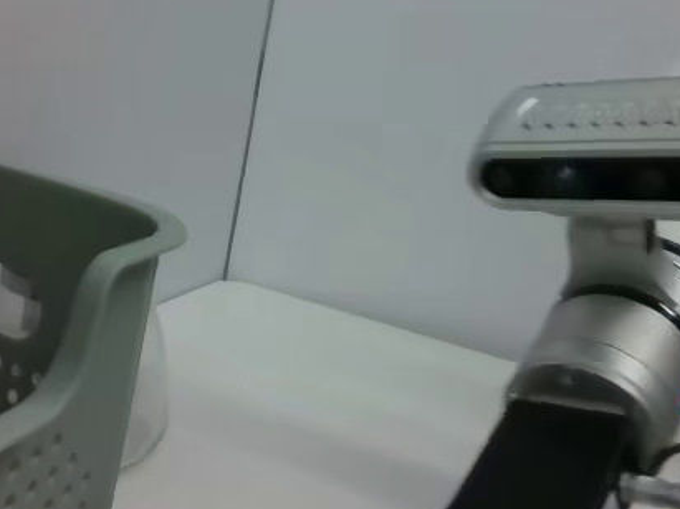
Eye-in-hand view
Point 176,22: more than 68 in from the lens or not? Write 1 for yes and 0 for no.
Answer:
0
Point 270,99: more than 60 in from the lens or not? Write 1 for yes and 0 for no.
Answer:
0
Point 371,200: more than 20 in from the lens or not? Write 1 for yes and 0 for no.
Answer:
1
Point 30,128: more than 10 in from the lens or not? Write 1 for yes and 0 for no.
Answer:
1
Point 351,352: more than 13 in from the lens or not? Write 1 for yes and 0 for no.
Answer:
1
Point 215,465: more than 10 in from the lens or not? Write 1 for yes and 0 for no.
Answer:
1
